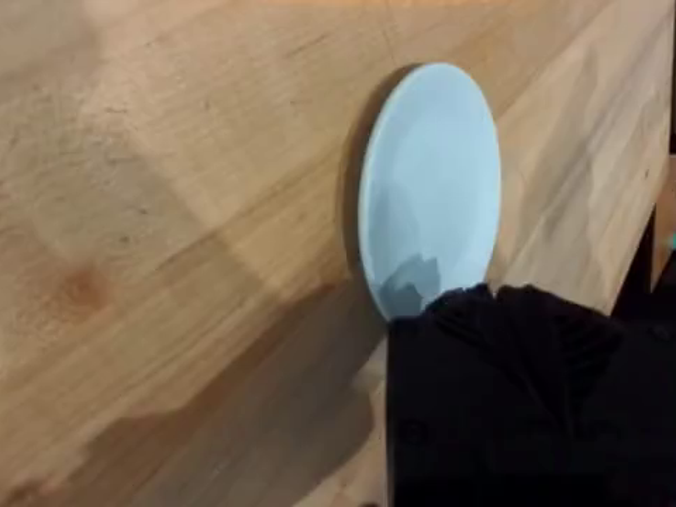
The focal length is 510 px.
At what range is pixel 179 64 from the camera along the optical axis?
0.127 metres

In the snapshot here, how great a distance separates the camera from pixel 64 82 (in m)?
0.109

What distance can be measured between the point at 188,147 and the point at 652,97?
621mm

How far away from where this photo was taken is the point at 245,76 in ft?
0.466

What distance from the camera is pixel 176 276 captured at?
0.134 metres

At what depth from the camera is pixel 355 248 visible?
0.188 m

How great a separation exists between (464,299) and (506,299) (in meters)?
0.015

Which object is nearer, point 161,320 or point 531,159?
point 161,320

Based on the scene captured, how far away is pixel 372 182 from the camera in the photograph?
6.94 inches

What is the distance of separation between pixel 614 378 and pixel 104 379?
0.429 feet

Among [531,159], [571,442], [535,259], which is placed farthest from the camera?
[535,259]

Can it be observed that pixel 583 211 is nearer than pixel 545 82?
No

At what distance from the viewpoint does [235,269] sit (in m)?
0.147

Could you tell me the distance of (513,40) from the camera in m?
0.269

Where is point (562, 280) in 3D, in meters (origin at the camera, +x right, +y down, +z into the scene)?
(0.176, 0.021, 0.388)

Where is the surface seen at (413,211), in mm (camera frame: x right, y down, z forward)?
(30, -17, 204)

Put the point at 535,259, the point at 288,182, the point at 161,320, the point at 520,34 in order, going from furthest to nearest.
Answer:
the point at 535,259 > the point at 520,34 > the point at 288,182 > the point at 161,320

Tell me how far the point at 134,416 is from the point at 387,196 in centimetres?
10.9

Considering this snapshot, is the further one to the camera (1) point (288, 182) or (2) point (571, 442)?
(1) point (288, 182)

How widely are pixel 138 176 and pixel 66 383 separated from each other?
0.159 feet

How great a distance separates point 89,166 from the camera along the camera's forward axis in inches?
4.51

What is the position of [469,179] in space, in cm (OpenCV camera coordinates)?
(6.2, -3.5, 23.6)

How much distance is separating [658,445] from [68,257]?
0.432ft
